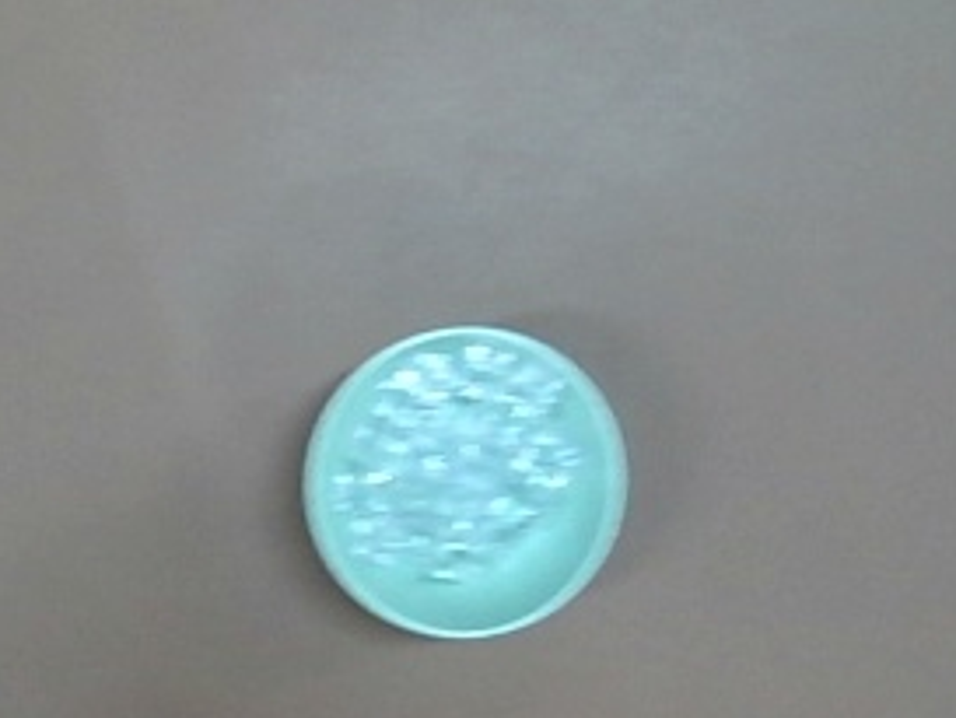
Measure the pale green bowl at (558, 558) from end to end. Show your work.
Real size ≈ 13.9 cm
Opposite edges: (306, 483), (625, 483)
Apparent size = 625 - 306 = 319 px
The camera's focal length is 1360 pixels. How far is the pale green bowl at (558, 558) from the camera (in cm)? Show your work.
Distance = focal length · real size / apparent size = 1360 · 13.9 / 319 = 59.3 cm
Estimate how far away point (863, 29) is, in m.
0.608
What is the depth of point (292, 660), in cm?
64.7
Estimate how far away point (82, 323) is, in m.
0.615
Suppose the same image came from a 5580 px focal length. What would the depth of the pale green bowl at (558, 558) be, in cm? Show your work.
Distance = focal length · real size / apparent size = 5580 · 13.9 / 319 = 243.1 cm
